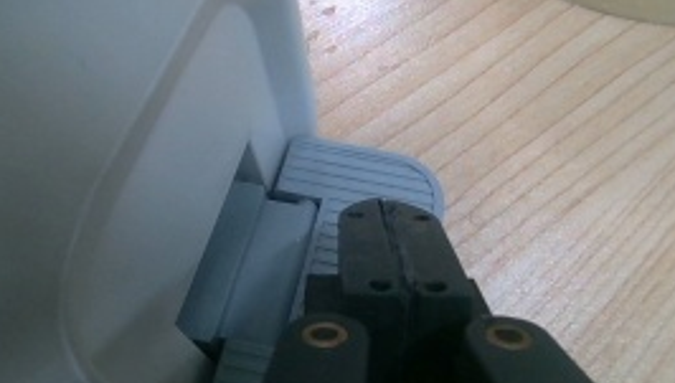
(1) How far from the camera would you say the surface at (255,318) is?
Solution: 9.1cm.
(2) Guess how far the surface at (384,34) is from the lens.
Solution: 17.5cm.
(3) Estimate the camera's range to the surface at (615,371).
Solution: 10.8cm.
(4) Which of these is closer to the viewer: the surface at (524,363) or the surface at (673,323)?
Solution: The surface at (524,363).
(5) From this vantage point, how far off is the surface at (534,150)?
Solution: 14.2cm.
